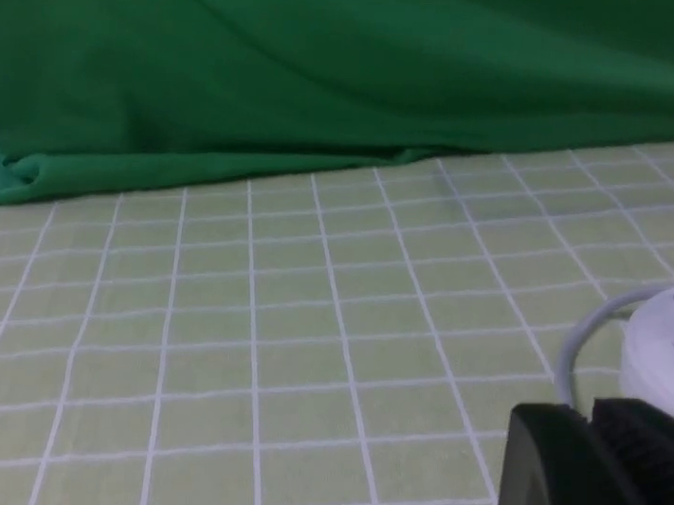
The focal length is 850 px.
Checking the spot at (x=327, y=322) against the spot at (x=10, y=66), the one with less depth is the spot at (x=327, y=322).
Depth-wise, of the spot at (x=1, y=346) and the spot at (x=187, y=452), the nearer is the spot at (x=187, y=452).
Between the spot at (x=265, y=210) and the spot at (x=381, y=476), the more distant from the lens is the spot at (x=265, y=210).
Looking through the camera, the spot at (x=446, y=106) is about 640 millimetres away.
